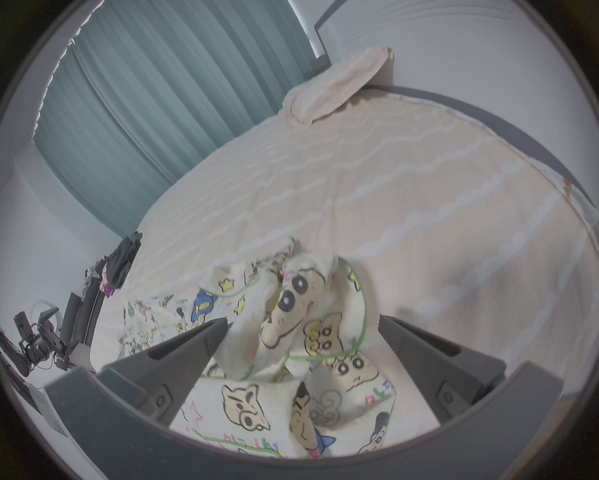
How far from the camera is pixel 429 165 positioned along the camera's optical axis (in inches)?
6.72

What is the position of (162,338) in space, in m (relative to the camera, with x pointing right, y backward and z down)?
(-0.217, -0.183, 0.155)

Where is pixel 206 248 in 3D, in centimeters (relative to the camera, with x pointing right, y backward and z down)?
(-17.9, -28.6, 1.6)

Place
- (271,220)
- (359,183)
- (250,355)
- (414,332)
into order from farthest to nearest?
(271,220)
(359,183)
(250,355)
(414,332)

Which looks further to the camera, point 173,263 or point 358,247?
point 173,263

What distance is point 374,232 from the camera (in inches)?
6.23

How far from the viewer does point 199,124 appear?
1.069m

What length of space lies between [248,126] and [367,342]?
1.587m

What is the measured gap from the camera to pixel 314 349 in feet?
0.373

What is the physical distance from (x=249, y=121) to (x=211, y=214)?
1.253 m

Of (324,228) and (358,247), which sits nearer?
(358,247)

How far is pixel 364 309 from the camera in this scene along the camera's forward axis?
4.36 inches

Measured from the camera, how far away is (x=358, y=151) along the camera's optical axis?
0.821 feet

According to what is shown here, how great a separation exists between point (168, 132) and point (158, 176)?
0.496m

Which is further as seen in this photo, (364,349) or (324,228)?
(324,228)

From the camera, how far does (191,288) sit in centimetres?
24.1

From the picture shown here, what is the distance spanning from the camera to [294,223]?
21.8 centimetres

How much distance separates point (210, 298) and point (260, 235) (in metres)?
0.111

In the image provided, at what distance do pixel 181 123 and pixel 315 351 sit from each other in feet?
5.770

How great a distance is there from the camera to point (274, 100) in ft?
3.516

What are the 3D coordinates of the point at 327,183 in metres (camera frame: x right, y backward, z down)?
(0.043, -0.234, -0.085)

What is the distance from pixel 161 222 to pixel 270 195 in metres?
0.677

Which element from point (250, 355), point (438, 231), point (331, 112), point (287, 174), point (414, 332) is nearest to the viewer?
point (414, 332)
